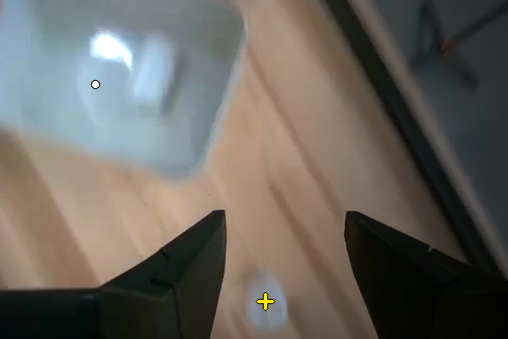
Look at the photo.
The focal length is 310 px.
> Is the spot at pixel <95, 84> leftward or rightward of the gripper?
left
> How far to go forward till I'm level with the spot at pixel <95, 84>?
201 mm
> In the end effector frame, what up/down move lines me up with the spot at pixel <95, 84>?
up: 30 mm
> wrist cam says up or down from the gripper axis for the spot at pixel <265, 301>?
down
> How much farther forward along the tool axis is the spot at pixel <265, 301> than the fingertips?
139 mm
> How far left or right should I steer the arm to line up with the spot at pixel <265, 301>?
left: 6 mm
